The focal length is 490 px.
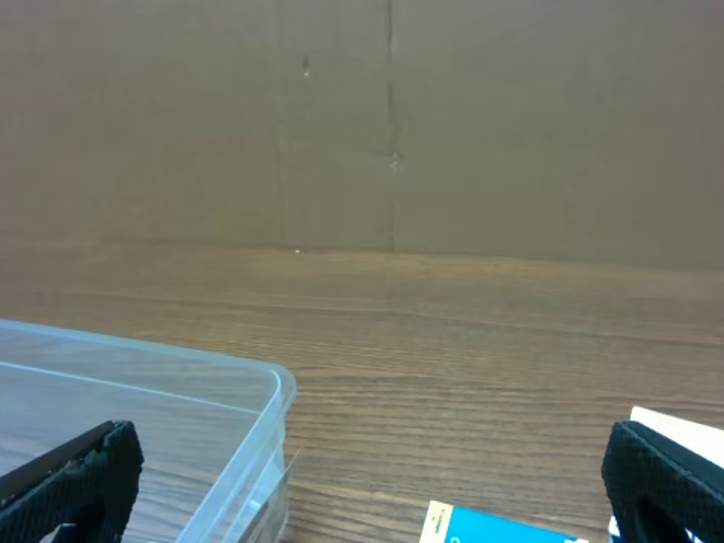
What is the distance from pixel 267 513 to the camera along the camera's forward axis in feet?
0.79

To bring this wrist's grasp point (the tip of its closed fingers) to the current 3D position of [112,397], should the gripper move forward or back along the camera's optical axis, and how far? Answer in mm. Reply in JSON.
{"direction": "forward", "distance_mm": 225}

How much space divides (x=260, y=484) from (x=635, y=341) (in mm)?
373

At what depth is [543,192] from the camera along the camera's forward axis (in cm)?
57.8

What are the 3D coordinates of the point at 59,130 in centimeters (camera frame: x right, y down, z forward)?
(-41.6, -19.4, 67.0)

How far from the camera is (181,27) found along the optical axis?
578 mm

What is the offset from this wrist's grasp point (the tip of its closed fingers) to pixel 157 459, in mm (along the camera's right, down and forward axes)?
(-141, 95, 241)

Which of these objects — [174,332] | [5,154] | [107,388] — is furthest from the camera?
[5,154]

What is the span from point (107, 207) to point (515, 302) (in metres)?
0.58

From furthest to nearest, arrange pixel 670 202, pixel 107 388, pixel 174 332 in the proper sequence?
pixel 670 202 → pixel 174 332 → pixel 107 388

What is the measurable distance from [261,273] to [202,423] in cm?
31.8

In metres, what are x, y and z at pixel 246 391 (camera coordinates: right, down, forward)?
(-0.065, 0.067, 0.275)

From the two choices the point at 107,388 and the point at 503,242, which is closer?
the point at 107,388

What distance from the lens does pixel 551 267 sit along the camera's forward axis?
0.59 m

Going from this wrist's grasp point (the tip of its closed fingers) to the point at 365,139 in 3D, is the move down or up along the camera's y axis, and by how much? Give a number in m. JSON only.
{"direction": "up", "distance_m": 0.195}

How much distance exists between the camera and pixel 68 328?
19.91 inches

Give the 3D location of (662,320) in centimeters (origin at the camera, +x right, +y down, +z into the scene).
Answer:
(29.4, 4.8, 47.2)

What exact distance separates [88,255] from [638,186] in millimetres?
712

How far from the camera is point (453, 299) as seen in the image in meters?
0.53

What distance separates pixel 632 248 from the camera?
586 millimetres

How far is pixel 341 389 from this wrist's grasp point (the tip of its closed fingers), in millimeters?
313

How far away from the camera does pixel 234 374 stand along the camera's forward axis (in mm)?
274

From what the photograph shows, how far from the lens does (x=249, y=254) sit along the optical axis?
66.1 cm

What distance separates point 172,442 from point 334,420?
0.11 metres

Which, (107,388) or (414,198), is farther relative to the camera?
(414,198)

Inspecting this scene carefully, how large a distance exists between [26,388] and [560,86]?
56.3 cm

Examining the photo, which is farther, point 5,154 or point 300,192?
point 5,154
